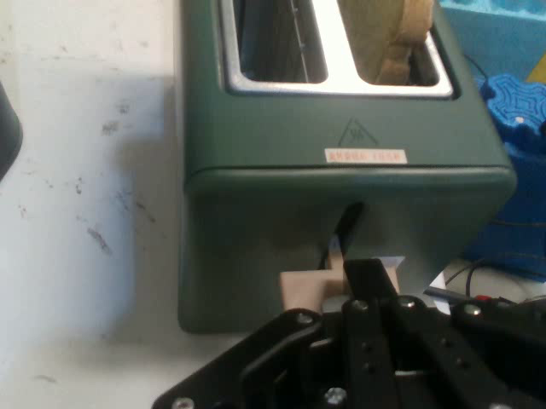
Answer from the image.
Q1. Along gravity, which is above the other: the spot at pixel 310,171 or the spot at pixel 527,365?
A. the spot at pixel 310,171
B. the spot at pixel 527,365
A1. B.

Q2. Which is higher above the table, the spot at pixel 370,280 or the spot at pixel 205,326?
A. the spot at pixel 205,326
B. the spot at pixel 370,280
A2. B.

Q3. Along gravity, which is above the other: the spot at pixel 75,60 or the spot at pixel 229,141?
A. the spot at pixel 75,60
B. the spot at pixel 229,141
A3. B.

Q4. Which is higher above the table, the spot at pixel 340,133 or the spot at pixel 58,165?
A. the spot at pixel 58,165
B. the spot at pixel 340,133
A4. B.

